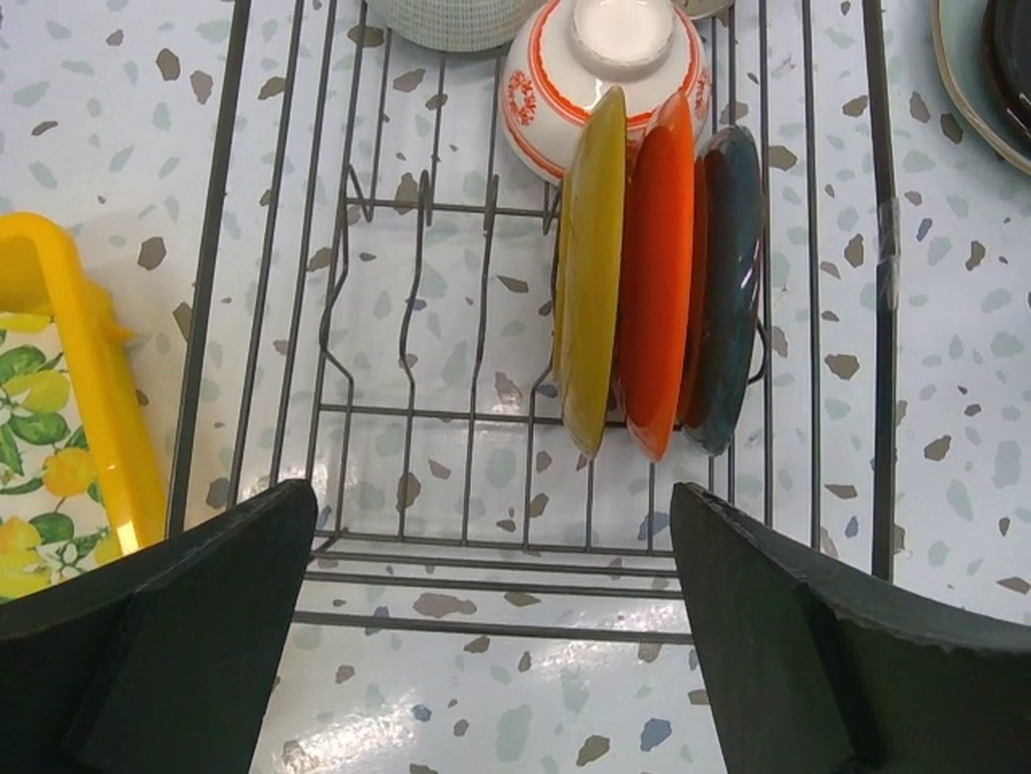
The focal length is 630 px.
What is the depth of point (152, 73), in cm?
35.2
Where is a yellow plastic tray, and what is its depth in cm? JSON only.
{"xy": [99, 403], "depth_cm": 26.1}
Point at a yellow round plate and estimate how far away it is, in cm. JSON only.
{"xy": [590, 276], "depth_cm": 20.3}
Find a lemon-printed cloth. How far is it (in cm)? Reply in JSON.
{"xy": [31, 500], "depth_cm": 29.0}
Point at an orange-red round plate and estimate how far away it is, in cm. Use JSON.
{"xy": [658, 276], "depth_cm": 20.6}
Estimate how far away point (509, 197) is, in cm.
35.3
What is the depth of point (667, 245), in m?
0.20
